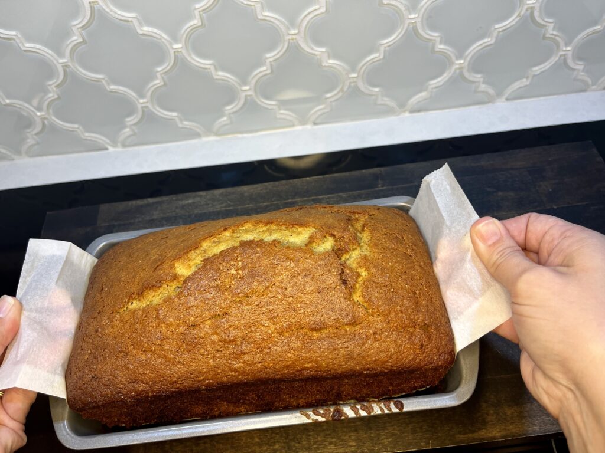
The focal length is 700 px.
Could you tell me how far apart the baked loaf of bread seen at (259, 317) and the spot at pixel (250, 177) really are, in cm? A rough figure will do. 19 cm
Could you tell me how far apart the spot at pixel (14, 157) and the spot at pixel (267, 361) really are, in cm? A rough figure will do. 30 cm
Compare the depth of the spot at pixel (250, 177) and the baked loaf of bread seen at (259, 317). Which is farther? the spot at pixel (250, 177)
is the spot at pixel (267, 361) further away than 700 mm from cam no
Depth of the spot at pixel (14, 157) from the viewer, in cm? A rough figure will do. 57 cm
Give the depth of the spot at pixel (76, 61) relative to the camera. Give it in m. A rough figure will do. 0.49 m
